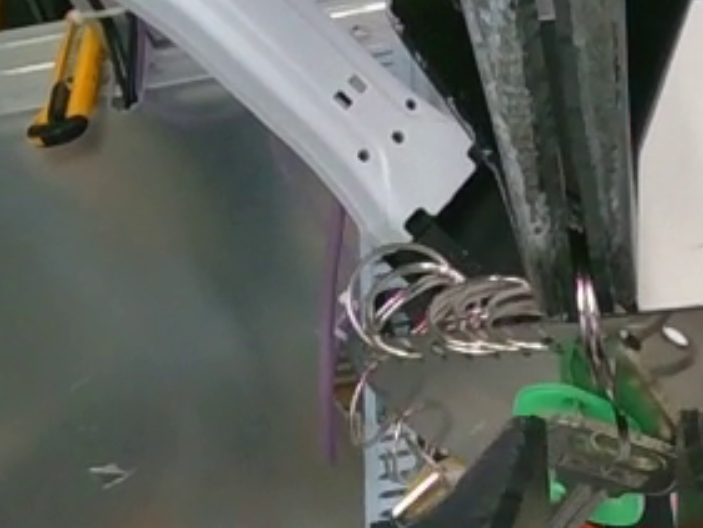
### How far is the point at column 681, row 436 from where the picture was taken? No need to be exact. Reply in plain English.
The distance from the camera to the point at column 681, row 436 is 130 millimetres.

### How far is the point at column 203, row 346 from where the picture was taken? No need to be exact. Reply in plain English.
The distance from the camera to the point at column 203, row 346 is 694 millimetres.

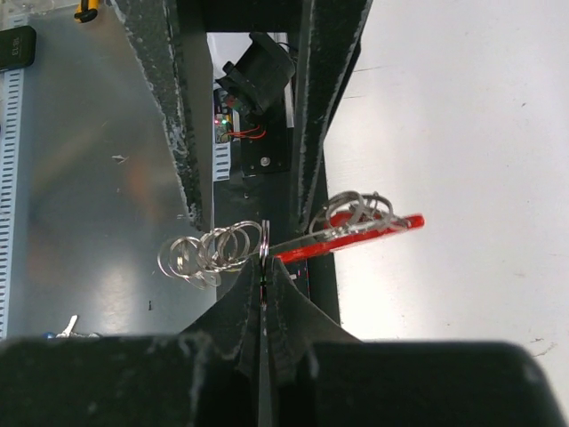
### How far is the point at column 386, row 326 from where the picture was taken? No need to be exact. Reply in plain English.
The distance from the camera to the point at column 386, row 326 is 496 millimetres.

### How far is the point at column 102, row 25 from where the picture was taken? No need to be exact. Reply in plain English.
The distance from the camera to the point at column 102, row 25 is 638 millimetres.

